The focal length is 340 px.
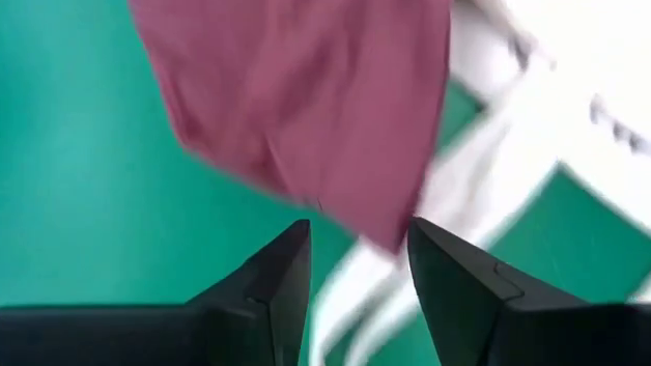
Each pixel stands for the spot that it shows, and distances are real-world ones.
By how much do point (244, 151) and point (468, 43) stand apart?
123 millimetres

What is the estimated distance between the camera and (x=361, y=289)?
175 mm

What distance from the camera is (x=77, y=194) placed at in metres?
0.19

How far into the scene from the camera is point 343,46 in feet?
0.53

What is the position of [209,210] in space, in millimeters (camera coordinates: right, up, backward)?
(-64, -15, -186)

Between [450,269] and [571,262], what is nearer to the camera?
[450,269]

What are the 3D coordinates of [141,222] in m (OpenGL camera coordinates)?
(-0.104, -0.022, -0.190)

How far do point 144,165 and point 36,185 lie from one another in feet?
0.22

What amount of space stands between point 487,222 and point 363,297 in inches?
2.88

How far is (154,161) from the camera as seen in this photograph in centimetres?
18.6

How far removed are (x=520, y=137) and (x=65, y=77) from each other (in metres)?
0.24

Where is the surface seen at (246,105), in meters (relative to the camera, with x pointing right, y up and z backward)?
(-0.040, 0.039, -0.169)

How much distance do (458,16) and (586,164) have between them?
9.6 cm

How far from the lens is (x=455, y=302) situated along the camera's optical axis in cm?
7.5

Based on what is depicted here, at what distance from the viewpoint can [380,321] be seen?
0.18 metres

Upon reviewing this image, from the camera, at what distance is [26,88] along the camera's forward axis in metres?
0.19

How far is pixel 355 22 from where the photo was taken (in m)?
0.16

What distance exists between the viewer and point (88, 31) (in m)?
0.18

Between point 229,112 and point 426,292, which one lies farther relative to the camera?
point 229,112
